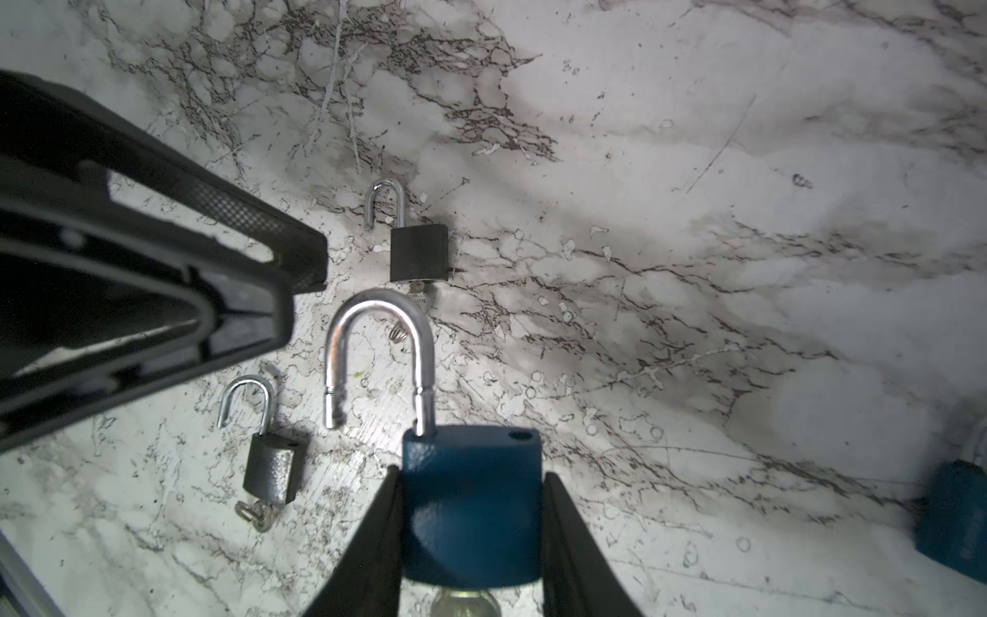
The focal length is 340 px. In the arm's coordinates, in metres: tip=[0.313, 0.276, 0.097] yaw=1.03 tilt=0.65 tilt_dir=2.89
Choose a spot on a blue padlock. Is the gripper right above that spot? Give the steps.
Blue padlock: pixel (469, 496)
Where the gripper would land: (475, 493)
Error right in the picture ≈ 0.000 m
Error up in the picture ≈ 0.002 m
Picture right, in the arm's axes = (cos(yaw), sin(yaw)) = (cos(1.03), sin(1.03)) = (0.515, 0.857)
Picture up, in the arm's axes = (-sin(yaw), cos(yaw)) = (-0.857, 0.515)
Move = error right · picture right + error up · picture up = 0.000 · (0.515, 0.857) + 0.002 · (-0.857, 0.515) = (-0.002, 0.001) m
New position = tip + move = (0.313, 0.276) + (-0.002, 0.001) = (0.311, 0.277) m
Length of the move = √((-0.002)² + 0.001²) = 0.002 m
Lined up (within 0.02 m)? 0.002 < 0.02, so yes
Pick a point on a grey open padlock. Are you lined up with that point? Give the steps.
Grey open padlock: pixel (273, 469)
Where the gripper would land: (475, 493)
Error right in the picture ≈ -0.130 m
Error up in the picture ≈ -0.023 m, after correcting for the viewing angle (in raw pixels, the point is above the landing spot)
Picture right, in the arm's axes = (cos(yaw), sin(yaw)) = (cos(1.03), sin(1.03)) = (0.515, 0.857)
Picture up, in the arm's axes = (-sin(yaw), cos(yaw)) = (-0.857, 0.515)
Move = error right · picture right + error up · picture up = -0.130 · (0.515, 0.857) + (-0.023) · (-0.857, 0.515) = (-0.047, -0.123) m
New position = tip + move = (0.313, 0.276) + (-0.047, -0.123) = (0.266, 0.153) m
Length of the move = √((-0.047)² + (-0.123)²) = 0.132 m
Lined up (within 0.02 m)? 0.132 ≥ 0.02, so no
